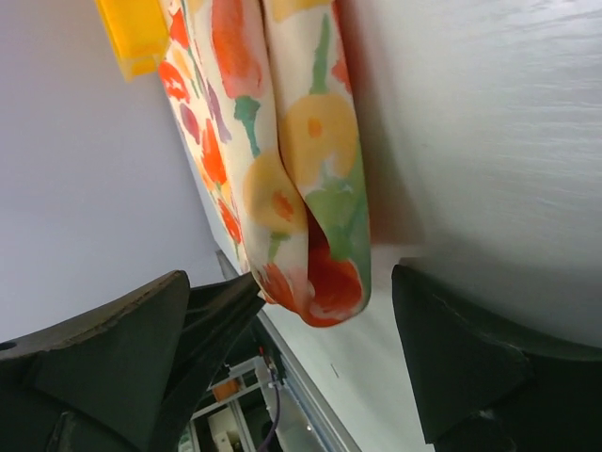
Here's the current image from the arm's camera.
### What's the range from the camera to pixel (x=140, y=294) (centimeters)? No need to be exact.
11 cm

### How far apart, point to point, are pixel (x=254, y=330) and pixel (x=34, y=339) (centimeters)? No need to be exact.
52 cm

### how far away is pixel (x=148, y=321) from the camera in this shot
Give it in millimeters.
110 mm

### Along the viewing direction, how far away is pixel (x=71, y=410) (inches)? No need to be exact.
3 in

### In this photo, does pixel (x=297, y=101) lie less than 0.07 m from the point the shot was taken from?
Nope

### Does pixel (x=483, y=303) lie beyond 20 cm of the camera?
Nope

